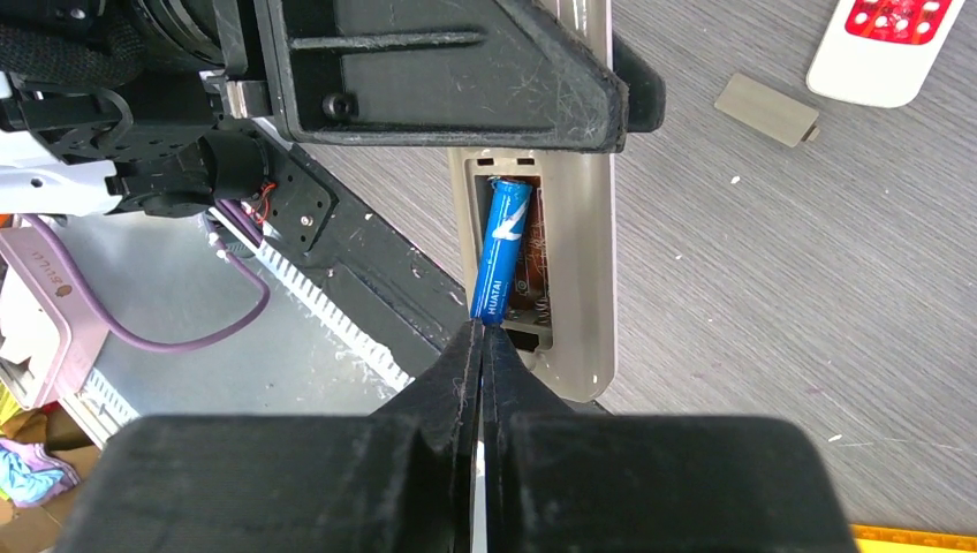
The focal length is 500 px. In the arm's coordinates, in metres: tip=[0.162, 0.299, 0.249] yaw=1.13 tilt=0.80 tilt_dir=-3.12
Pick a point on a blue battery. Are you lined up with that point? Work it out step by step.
Blue battery: at (510, 201)
Spot straight below the gripper: (624, 246)
Gap right in the picture ≈ 0.009 m (measured in the arm's xy plane; from this camera angle, the point appears left of the landing spot)
Gap up in the picture ≈ 0.040 m
Picture right, in the arm's axes = (cos(yaw), sin(yaw)) = (cos(1.13), sin(1.13)) = (0.427, 0.904)
Picture up, in the arm's axes = (-sin(yaw), cos(yaw)) = (-0.904, 0.427)
Move = gap right · picture right + gap up · picture up = 0.009 · (0.427, 0.904) + 0.040 · (-0.904, 0.427) = (-0.032, 0.025) m
Target = tip + move = (0.162, 0.299) + (-0.032, 0.025) = (0.130, 0.324) m
Length of the move = √((-0.032)² + 0.025²) = 0.041 m
Lined up (within 0.02 m)? 0.041 ≥ 0.02, so no
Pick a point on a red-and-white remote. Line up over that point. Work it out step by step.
Red-and-white remote: at (884, 39)
Spot straight below the gripper: (624, 246)
Gap right in the picture ≈ 0.135 m
Gap up in the picture ≈ 0.121 m
Picture right, in the arm's axes = (cos(yaw), sin(yaw)) = (cos(1.13), sin(1.13)) = (0.427, 0.904)
Picture up, in the arm's axes = (-sin(yaw), cos(yaw)) = (-0.904, 0.427)
Move = gap right · picture right + gap up · picture up = 0.135 · (0.427, 0.904) + 0.121 · (-0.904, 0.427) = (-0.052, 0.174) m
Target = tip + move = (0.162, 0.299) + (-0.052, 0.174) = (0.110, 0.473) m
Length of the move = √((-0.052)² + 0.174²) = 0.182 m
Lined up already (within 0.02 m)? 0.182 ≥ 0.02, so no
